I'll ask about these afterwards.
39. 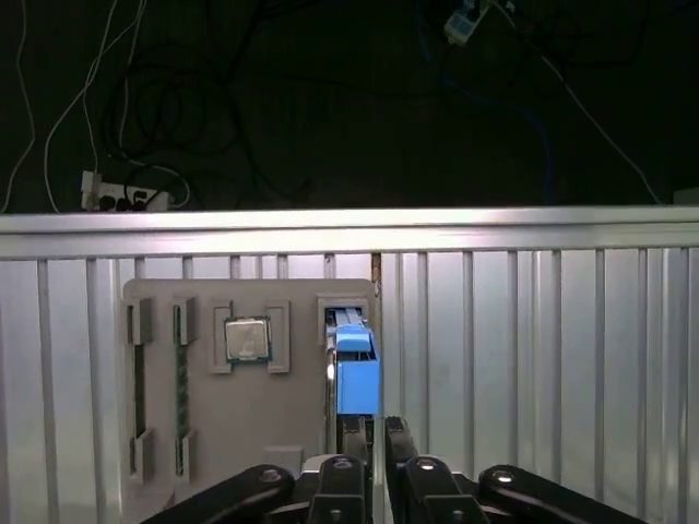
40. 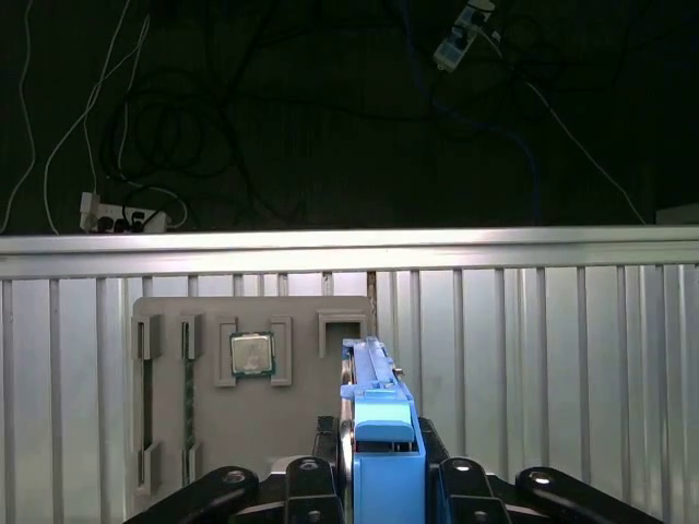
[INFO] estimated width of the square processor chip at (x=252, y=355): 1.4 inches
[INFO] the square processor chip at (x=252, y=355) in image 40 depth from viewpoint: 14.4 inches
